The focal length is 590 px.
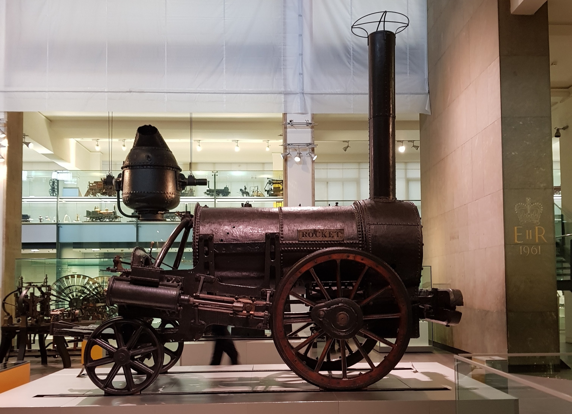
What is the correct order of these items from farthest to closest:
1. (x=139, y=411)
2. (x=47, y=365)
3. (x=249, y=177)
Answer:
(x=249, y=177)
(x=47, y=365)
(x=139, y=411)

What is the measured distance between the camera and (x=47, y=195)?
1252 cm

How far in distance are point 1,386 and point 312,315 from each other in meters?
3.47

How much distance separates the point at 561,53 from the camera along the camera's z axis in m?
10.7

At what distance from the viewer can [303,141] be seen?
11.5 metres

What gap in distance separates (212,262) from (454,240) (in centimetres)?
568

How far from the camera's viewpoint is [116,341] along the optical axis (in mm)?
5531

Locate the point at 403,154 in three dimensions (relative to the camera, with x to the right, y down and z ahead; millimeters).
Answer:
(3525, -1583, 17891)

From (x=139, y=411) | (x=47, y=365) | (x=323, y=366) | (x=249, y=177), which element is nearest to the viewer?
(x=139, y=411)

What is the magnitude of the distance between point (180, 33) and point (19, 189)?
15.4ft

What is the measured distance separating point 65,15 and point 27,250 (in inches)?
200

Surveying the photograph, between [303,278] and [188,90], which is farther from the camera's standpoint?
[188,90]

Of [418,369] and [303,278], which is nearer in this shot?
[303,278]

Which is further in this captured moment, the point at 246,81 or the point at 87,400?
the point at 246,81

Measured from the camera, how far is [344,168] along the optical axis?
1920cm

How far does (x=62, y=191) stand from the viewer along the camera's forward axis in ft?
40.9

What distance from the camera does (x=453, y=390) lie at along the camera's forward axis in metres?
5.59

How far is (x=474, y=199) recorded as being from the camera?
9.04 meters

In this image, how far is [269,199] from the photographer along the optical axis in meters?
12.6

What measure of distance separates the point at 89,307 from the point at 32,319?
94cm

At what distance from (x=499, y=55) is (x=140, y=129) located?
16.1 feet

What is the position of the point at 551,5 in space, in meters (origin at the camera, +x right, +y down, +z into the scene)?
(3.76, -2.86, 8.42)

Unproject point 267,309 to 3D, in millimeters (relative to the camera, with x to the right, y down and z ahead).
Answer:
(-176, 954, 5539)
